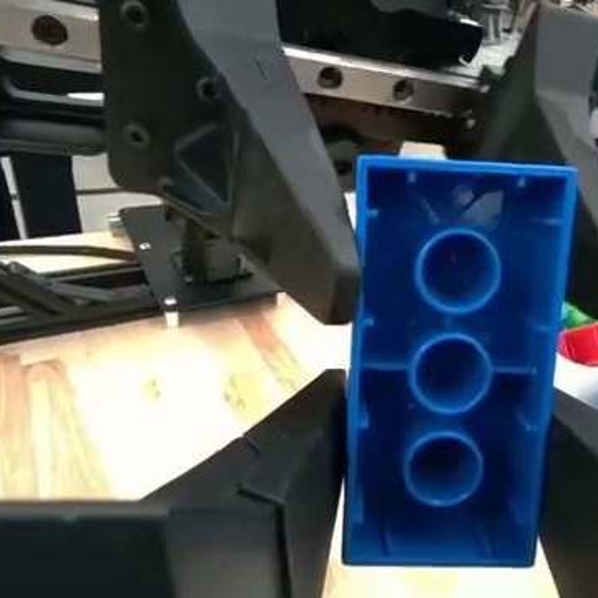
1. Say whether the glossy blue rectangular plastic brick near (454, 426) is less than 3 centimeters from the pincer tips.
yep
